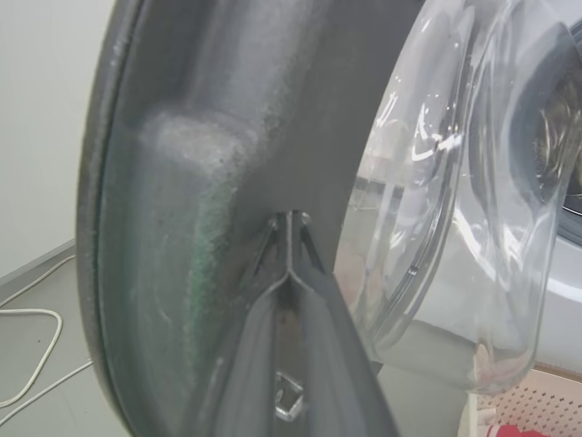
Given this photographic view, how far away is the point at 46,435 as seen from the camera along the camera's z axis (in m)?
0.573

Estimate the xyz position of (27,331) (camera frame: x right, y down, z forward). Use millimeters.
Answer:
(-586, 251, 755)

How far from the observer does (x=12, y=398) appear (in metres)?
0.623

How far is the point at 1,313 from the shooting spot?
2.628 ft

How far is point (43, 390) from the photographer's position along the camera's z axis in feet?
2.091

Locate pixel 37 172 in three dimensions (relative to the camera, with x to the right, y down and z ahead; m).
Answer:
(-0.615, -0.111, 0.813)

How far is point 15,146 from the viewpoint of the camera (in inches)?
30.17

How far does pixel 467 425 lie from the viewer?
16.79 inches

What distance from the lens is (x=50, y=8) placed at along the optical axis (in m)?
0.679

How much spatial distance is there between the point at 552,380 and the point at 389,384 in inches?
10.30

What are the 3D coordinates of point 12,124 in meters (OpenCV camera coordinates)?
(-0.627, -0.211, 0.744)

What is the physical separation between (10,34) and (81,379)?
71.5cm

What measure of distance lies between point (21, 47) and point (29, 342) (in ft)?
2.068

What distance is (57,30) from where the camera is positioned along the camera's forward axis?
0.702m

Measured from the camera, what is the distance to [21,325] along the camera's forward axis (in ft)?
2.536
